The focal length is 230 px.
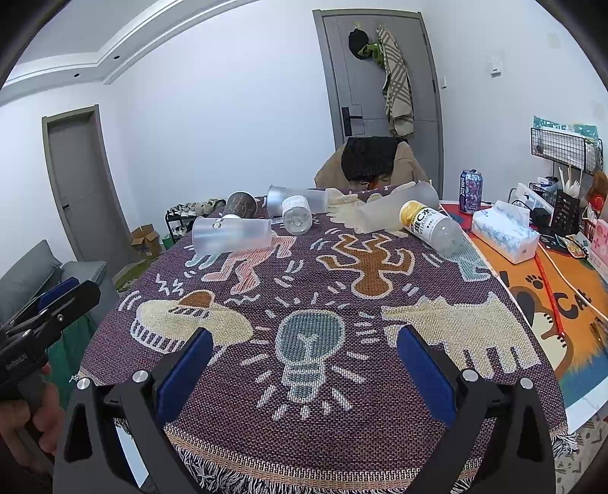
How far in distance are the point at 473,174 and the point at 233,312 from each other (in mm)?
615

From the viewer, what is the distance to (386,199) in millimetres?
454

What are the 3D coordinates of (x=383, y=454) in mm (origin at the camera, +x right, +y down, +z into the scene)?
(64, 156, 132)

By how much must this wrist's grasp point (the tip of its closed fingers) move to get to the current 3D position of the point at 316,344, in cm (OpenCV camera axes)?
(1.3, 5.7, 12.1)

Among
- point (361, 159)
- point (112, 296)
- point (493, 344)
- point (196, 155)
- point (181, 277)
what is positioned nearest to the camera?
point (493, 344)

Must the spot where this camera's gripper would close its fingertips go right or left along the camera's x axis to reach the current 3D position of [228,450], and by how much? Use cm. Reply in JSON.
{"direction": "left", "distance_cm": 6.7}

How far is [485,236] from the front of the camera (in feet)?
1.194

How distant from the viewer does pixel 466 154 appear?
1.153 metres

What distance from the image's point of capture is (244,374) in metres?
0.223

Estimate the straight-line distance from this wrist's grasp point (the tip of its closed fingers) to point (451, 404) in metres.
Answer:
0.089

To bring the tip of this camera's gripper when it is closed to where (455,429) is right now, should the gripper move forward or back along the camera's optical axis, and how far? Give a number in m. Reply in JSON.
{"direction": "back", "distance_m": 0.087}

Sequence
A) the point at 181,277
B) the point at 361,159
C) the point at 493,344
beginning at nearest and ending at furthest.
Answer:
the point at 493,344 → the point at 181,277 → the point at 361,159

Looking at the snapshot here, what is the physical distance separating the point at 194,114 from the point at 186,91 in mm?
274

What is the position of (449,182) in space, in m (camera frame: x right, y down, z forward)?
(1.164, -0.625, 1.529)

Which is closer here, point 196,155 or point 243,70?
point 243,70

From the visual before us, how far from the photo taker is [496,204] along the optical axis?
1.125ft

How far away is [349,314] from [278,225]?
35.3 centimetres

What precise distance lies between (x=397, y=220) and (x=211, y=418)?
0.456 meters

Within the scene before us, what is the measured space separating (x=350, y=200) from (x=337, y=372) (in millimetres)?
498

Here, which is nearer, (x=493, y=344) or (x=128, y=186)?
(x=493, y=344)

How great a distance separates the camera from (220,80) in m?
1.474

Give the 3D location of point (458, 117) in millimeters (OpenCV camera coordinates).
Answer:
(1058, -984, 1110)

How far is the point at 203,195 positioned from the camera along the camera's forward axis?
207.7 cm

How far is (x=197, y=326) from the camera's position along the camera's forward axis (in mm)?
293

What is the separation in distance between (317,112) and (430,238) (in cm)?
164.9

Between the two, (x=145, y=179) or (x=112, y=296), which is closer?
(x=112, y=296)

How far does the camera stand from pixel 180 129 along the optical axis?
1741 mm
